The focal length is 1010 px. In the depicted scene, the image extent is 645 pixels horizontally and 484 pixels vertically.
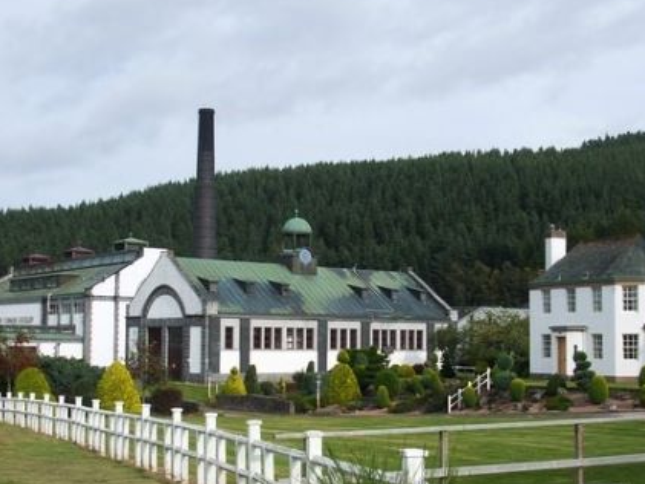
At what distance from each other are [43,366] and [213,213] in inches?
1220

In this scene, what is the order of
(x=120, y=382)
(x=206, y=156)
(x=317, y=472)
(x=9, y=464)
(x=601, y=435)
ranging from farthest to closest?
(x=206, y=156), (x=120, y=382), (x=601, y=435), (x=9, y=464), (x=317, y=472)

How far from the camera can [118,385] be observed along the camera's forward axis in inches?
1423

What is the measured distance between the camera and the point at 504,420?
32761 mm

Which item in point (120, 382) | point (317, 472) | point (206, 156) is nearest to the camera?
point (317, 472)

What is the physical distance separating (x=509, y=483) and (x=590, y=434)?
1063 centimetres

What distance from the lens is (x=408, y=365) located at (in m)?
63.1

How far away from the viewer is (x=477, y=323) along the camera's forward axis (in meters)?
65.8

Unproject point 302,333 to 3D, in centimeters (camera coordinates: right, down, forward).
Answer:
(-127, 582, 6415)

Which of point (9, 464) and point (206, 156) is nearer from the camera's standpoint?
point (9, 464)

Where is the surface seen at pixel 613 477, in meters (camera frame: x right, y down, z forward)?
(4.40, 3.56, 15.19)

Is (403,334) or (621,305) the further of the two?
(403,334)

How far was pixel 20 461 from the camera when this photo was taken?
1788cm

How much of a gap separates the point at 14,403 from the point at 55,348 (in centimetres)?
3854

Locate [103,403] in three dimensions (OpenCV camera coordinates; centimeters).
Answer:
(-789, 582, 3605)

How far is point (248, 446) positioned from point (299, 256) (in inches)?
2273

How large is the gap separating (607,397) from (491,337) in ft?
76.7

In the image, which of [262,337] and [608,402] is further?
[262,337]

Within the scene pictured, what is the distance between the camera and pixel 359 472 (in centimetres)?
693

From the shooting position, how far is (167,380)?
56616 millimetres

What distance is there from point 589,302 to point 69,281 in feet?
140

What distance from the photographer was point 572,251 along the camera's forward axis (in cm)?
5466

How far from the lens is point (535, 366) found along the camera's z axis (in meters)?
54.3
